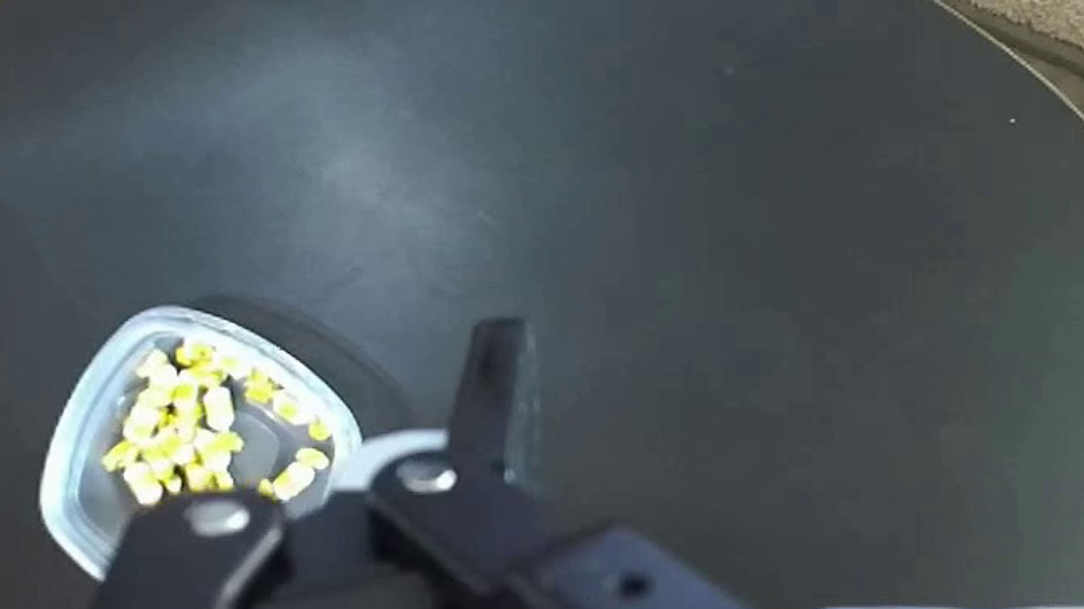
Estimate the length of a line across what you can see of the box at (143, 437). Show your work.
Real span ≈ 18.5 cm
Edge pixels: (44, 470), (321, 380)
Span in the image = sqrt((321 - 44)^2 + (470 - 380)^2) = 291 px
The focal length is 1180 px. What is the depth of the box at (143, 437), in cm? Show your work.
Depth = focal length * real span / span in the image = 1180 * 18.5 / 291 = 75.0 cm
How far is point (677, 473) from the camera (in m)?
0.724
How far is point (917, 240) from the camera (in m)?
0.696
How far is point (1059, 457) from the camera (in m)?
0.690
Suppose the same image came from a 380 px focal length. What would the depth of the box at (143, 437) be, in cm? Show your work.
Depth = focal length * real span / span in the image = 380 * 18.5 / 291 = 24.2 cm
